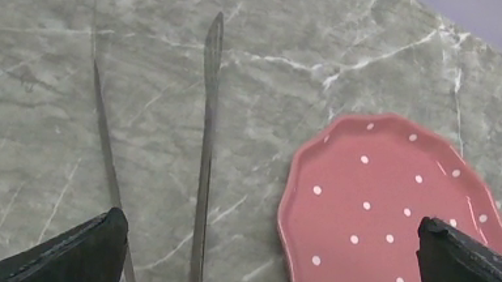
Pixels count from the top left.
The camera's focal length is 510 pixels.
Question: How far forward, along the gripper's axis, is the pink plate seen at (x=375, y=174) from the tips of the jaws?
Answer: Estimated 164 millimeters.

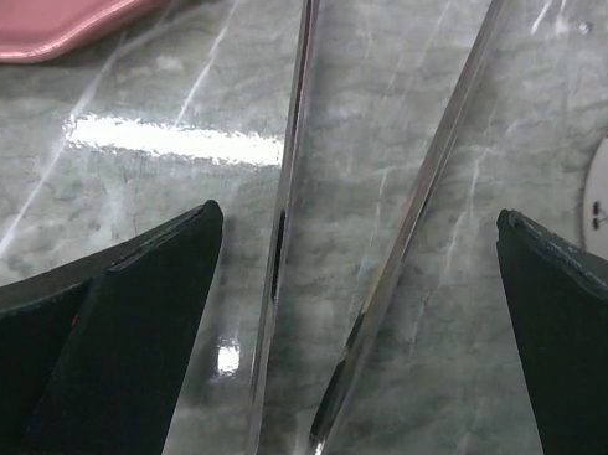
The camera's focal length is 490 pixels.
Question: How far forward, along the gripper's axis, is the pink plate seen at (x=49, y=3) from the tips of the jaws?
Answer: Estimated 55 millimeters.

